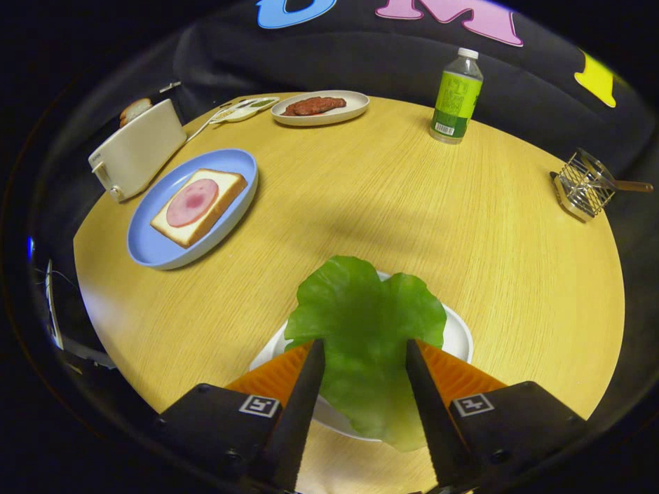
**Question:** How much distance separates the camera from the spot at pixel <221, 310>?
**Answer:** 0.200 m

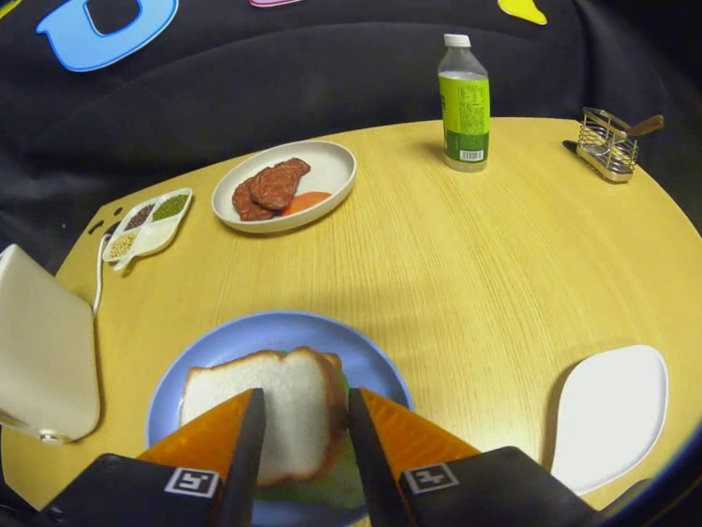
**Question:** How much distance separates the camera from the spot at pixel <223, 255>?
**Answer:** 0.336 m

